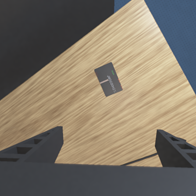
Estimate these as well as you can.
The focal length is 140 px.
Prompt: What depth does the camera see pixel (104, 62) at? Answer in a sentence.
Response: From the viewpoint of this photo, pixel (104, 62) is 39cm away.

Prompt: What depth does the camera see pixel (163, 20) at? Answer in a sentence.
Response: From the viewpoint of this photo, pixel (163, 20) is 115cm away.

Prompt: What depth does the camera see pixel (159, 162) at? Answer in a sentence.
Response: From the viewpoint of this photo, pixel (159, 162) is 45cm away.

Prompt: What depth does the camera see pixel (98, 37) at? Answer in a sentence.
Response: From the viewpoint of this photo, pixel (98, 37) is 38cm away.

Prompt: What depth does the camera see the card near (108, 79) at? Answer in a sentence.
Response: From the viewpoint of this photo, the card near (108, 79) is 40cm away.

